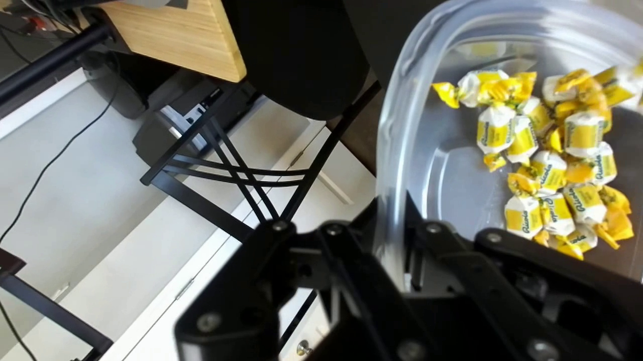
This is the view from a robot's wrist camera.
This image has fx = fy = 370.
The z-distance from the camera to the point at (26,222) is 57.7 inches.
In this image, the depth of the point at (378,334) is roughly 3.0 inches.
In the depth comparison of the point at (403,141) and the point at (338,96), the closer one is the point at (403,141).
The real-world distance between the point at (23,171) and the point at (378,334) is approximately 72.8 inches.
Taking the point at (291,267) as the reference, the point at (23,171) is farther away by 53.9 inches.
